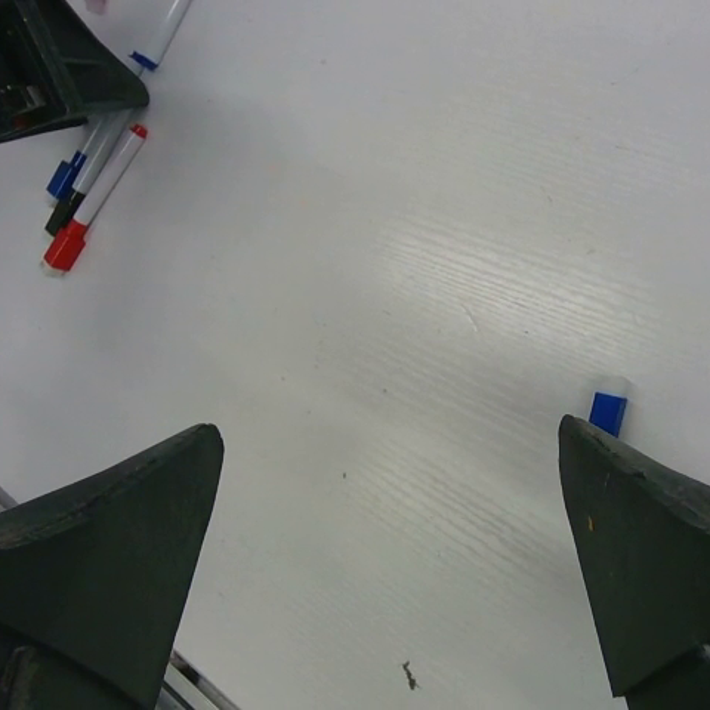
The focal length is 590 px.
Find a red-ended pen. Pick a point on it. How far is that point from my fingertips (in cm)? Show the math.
Where the fingertips would meet: at (387, 435), depth ≈ 14.9 cm
Red-ended pen: at (61, 255), depth ≈ 36.0 cm
Forward = object depth - fingertip depth = 36.0 - 14.9 = 21.1 cm
Right of the fingertips ≈ -21.0 cm
Down from the fingertips ≈ -8.4 cm
Distance = √(forward² + right² + down²) = √(21.1² + (-21.0)² + (-8.4)²) = 30.9 cm
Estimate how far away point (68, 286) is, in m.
0.368
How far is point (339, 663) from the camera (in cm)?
26.6
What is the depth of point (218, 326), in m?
0.313
